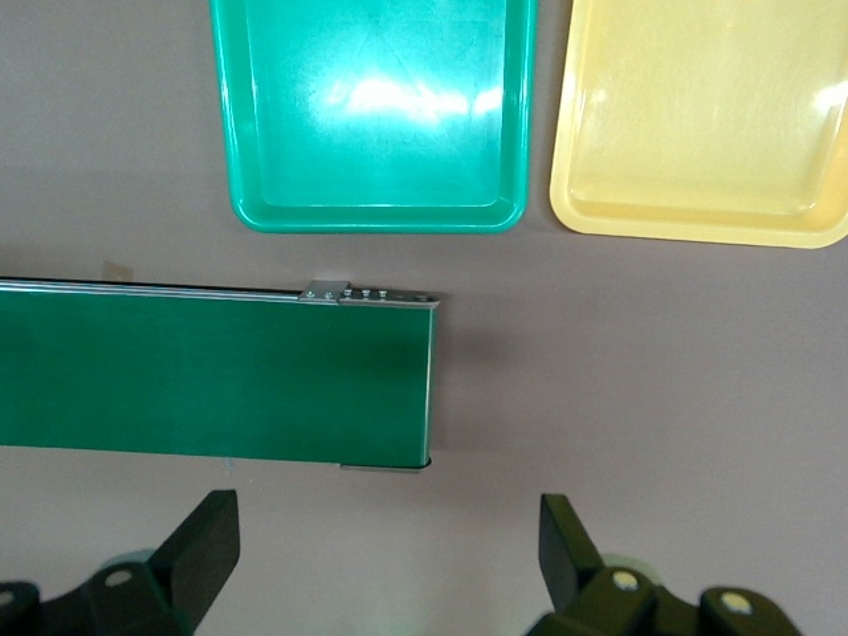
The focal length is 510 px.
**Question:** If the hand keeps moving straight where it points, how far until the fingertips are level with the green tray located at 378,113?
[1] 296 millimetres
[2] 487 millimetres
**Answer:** 1

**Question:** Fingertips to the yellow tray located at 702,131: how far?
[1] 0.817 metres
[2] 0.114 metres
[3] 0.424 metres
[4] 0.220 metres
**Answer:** 3

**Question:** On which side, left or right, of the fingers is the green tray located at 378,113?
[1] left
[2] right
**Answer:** 1

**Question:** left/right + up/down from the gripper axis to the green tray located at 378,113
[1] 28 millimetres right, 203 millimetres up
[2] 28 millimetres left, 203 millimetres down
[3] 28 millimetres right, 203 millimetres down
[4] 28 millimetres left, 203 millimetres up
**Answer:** 4

